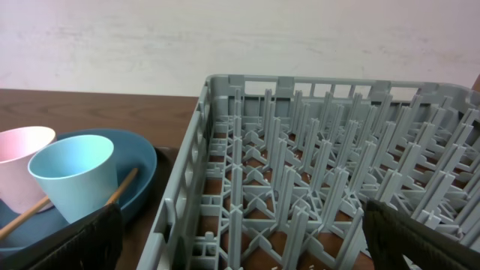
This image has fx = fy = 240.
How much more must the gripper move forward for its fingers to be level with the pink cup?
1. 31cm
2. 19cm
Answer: 2
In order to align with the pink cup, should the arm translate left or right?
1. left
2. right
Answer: 1
